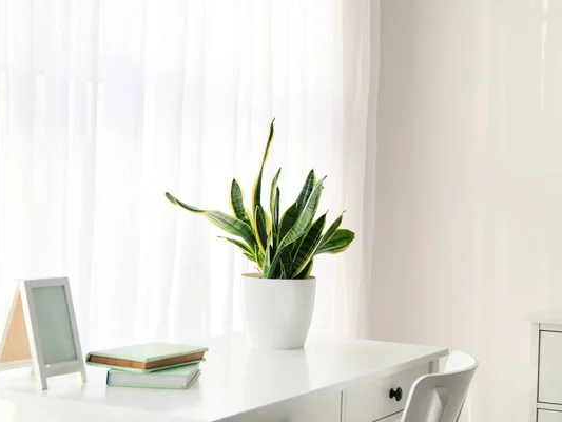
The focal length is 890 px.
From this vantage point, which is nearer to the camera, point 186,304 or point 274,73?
point 186,304

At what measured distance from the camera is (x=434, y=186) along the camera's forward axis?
3.47 m

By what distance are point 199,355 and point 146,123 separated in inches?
34.2

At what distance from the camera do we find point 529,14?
3298 millimetres

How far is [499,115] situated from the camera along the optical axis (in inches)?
132

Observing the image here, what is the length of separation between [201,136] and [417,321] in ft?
4.44

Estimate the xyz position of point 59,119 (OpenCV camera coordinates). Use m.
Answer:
(-0.53, -0.22, 2.13)

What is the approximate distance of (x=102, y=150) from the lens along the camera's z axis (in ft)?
7.46

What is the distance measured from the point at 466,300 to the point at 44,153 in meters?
1.88

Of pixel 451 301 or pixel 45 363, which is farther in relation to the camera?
pixel 451 301

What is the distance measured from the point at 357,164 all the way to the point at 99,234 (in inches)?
55.2

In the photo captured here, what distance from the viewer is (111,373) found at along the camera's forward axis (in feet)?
5.26

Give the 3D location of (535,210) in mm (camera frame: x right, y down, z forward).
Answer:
(929, -2, 3263)

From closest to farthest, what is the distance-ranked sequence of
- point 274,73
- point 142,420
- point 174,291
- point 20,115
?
point 142,420 → point 20,115 → point 174,291 → point 274,73

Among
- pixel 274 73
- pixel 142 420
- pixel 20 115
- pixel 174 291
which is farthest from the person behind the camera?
pixel 274 73

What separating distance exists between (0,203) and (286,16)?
54.1 inches

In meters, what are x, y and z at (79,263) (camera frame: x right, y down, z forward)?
(-0.49, 0.13, 2.19)

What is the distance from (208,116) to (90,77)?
509 mm

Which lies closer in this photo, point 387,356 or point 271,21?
point 387,356

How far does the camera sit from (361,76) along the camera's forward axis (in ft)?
11.3

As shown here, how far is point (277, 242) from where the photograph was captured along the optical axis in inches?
82.6

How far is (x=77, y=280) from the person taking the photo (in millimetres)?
2191

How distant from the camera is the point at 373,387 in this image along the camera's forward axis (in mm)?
1881
